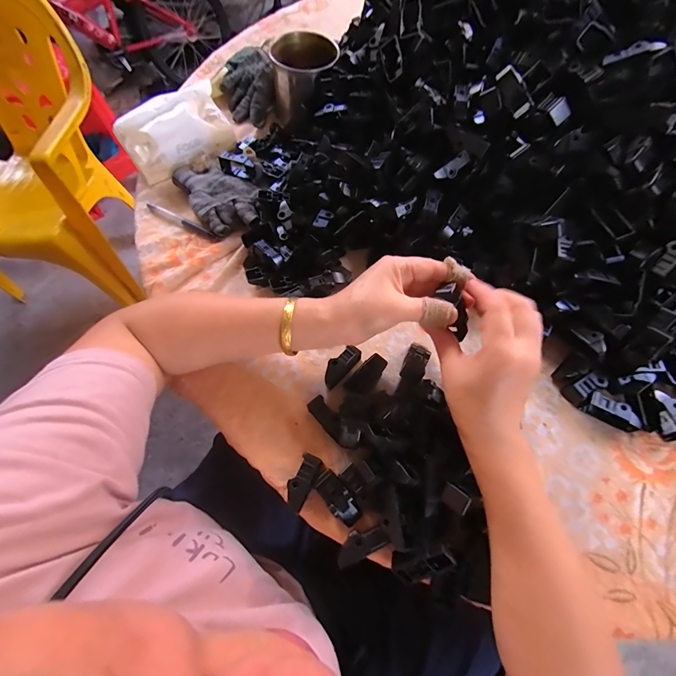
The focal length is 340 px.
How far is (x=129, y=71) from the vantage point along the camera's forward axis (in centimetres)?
169.2

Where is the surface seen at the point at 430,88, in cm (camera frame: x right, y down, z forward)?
(9.8, -26.5, 36.0)

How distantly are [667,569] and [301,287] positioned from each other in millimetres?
424

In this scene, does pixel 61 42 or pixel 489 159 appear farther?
pixel 61 42

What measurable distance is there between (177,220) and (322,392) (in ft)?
0.995

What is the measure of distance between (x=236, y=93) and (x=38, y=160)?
22.91 inches

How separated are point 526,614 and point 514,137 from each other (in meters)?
0.435

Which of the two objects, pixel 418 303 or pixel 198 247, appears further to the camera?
pixel 198 247

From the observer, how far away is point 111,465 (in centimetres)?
23.2

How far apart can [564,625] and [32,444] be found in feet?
1.228

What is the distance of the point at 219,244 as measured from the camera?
0.429m

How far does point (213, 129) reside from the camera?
0.470 m

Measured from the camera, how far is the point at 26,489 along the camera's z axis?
0.184 metres

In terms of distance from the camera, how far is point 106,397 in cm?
25.1

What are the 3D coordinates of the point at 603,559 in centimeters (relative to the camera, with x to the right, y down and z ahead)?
(23.0, 19.2, 29.4)

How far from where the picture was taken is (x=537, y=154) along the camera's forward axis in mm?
356

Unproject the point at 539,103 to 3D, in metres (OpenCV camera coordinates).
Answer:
(0.212, -0.246, 0.357)

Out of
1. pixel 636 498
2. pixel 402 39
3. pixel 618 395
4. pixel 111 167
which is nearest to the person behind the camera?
pixel 636 498

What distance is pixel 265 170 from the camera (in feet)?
1.540

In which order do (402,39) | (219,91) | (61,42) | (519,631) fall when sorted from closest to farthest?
1. (519,631)
2. (402,39)
3. (219,91)
4. (61,42)

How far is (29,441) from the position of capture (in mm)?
204

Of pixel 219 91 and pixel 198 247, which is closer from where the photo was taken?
pixel 198 247

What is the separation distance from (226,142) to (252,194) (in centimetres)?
11.4
